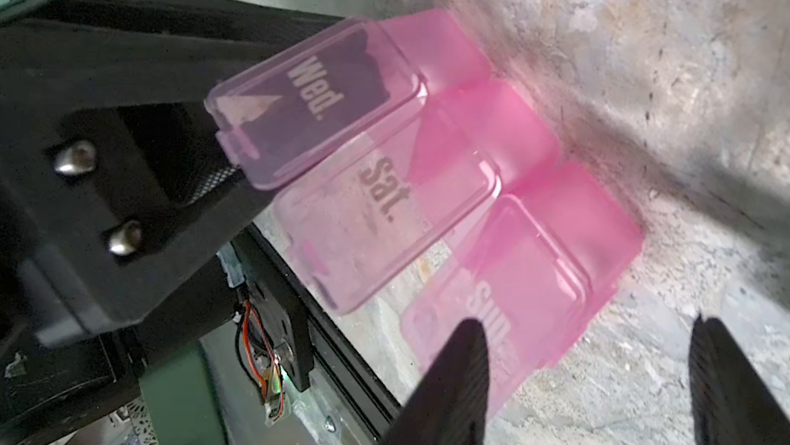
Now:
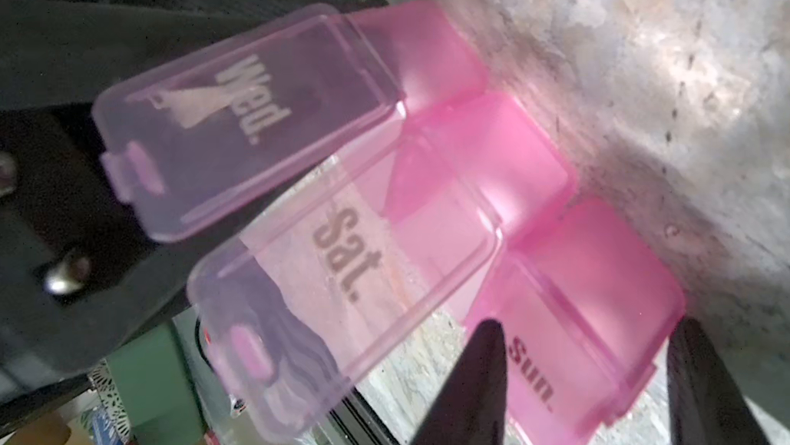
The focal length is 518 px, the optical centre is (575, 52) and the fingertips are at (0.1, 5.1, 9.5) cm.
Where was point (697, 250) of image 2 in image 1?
[673, 208]
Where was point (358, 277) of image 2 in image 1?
[393, 204]
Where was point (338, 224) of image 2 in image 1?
[379, 168]
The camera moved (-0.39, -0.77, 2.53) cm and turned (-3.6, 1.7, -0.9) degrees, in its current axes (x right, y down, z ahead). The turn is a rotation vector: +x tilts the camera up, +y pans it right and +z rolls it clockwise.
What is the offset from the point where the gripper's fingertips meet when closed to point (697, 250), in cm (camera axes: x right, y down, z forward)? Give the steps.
Same point in image 1: (673, 208)
Lens distortion: small
Without the rotation = (673, 208) rotated by (3.6, -1.7, 0.9) degrees = (654, 174)
Disparity in y = 174 - 250 = -76 px
Pixels from centre = 174 - 52 = 122 px
Depth = (focal length * move down - pixels from centre * move ahead) / disparity = (518 * (-0.77) - 122 * 2.53) / (-76) = (-398.86 - 308.66) / (-76) = -707.52 / (-76) = 9.3 cm
Right of the camera ≈ 2.2 cm
Down from the camera ≈ 3.3 cm
From the fingertips = (right, down, depth) - fingertips = (2.2, 3.3, 9.3) - (0.1, 5.1, 9.5) = (2.1, -1.8, -0.2) cm
Is that point where the fingertips would close? maybe
